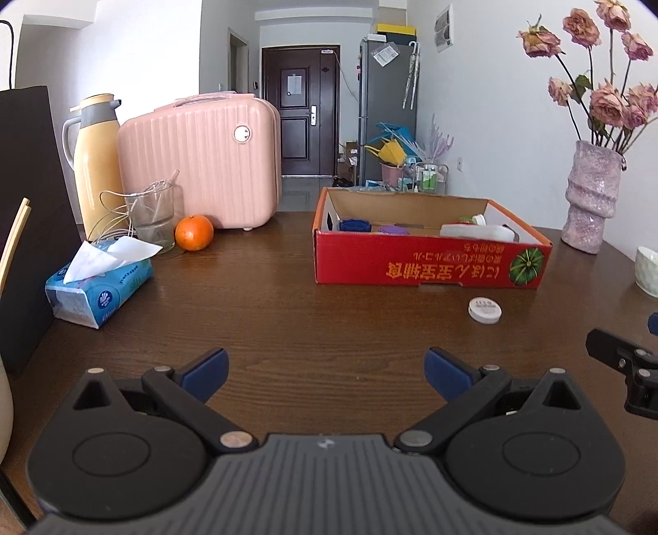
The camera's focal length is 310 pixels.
Point (154, 53) sits 192.8 centimeters from the camera.
From the lens, point (420, 256) is about 35.6 centimeters away.
Compared with point (475, 266), point (180, 126) is farther from the lens by 6.9 centimeters.
Point (400, 67) appears at a camera distance of 242.8 centimeters.
By my estimate, point (536, 303) is 34.1 centimeters from the camera.
